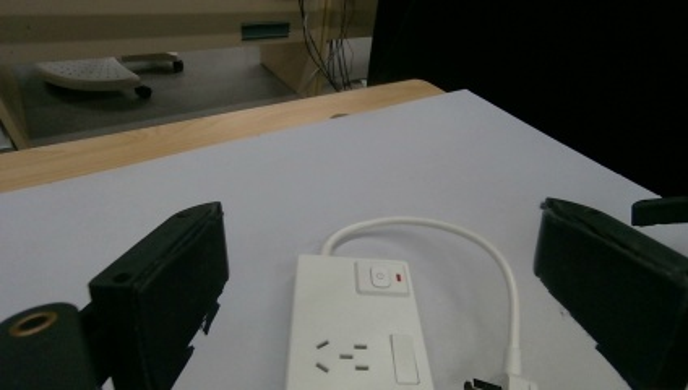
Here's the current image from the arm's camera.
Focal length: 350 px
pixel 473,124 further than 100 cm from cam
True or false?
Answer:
False.
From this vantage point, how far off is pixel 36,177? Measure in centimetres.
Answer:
33.3 cm.
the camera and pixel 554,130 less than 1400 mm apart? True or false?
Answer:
True.
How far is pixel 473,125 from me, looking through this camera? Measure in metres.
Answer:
0.514 m.
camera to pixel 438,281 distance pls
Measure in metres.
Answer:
0.290 m.
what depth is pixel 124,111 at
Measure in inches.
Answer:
56.4 in.
